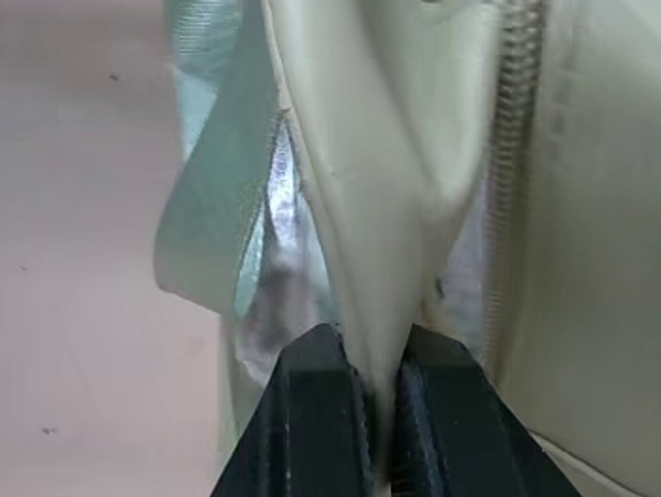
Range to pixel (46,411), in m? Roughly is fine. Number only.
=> 0.21
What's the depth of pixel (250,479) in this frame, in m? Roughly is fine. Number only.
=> 0.07
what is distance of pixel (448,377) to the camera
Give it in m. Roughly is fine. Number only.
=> 0.07
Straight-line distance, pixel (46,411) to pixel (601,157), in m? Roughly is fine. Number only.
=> 0.17
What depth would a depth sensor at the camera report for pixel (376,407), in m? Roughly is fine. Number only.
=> 0.08
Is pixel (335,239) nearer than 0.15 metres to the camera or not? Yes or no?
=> yes
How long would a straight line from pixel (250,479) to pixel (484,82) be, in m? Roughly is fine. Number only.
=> 0.05
